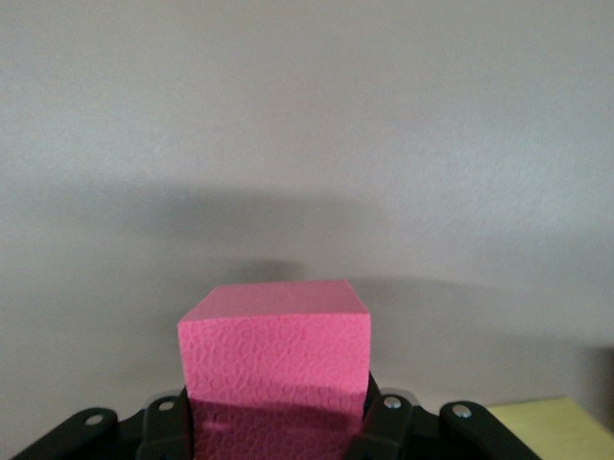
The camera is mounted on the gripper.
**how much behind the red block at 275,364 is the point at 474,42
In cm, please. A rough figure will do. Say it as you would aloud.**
ten centimetres

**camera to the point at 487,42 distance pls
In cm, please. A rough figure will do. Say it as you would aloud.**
twenty-two centimetres

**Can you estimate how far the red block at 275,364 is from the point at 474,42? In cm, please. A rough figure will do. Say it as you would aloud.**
twenty-one centimetres

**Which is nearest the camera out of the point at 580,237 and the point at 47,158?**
the point at 580,237

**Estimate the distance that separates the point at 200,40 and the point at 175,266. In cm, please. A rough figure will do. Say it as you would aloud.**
fifteen centimetres

